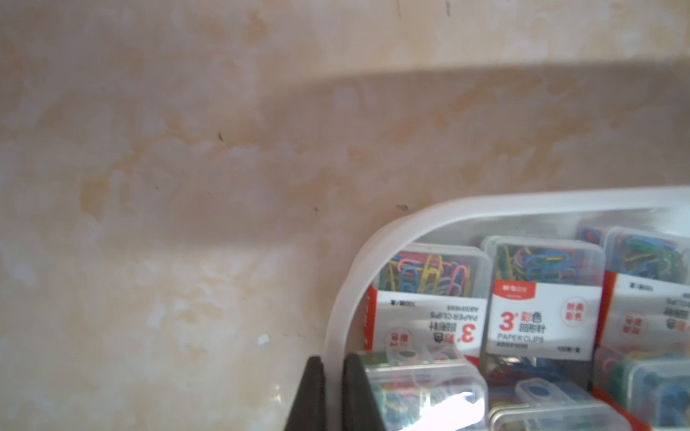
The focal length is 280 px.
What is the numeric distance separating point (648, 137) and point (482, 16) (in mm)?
108

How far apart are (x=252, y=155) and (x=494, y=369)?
5.89 inches

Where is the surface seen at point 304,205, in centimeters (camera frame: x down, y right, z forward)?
(-0.5, -2.1, 14.5)

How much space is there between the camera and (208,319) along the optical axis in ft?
0.480

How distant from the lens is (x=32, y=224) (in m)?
0.134

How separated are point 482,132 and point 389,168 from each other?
5.1cm

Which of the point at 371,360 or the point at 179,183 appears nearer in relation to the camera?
the point at 371,360

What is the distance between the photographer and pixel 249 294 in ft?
0.481

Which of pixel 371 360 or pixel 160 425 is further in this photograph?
pixel 160 425

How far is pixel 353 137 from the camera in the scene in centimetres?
14.3

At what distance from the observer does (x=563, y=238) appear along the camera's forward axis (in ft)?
0.463

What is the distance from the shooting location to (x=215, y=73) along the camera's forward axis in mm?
134

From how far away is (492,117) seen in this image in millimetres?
148

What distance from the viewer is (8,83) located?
126mm

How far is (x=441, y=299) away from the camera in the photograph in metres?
0.125

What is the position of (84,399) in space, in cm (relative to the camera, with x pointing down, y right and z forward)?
(9.3, -14.0, 14.5)

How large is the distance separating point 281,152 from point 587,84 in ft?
0.528

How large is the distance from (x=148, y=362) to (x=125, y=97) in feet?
0.423

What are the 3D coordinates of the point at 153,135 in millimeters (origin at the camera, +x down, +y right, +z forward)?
(-38, -96, 135)

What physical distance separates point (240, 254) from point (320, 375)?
81 millimetres
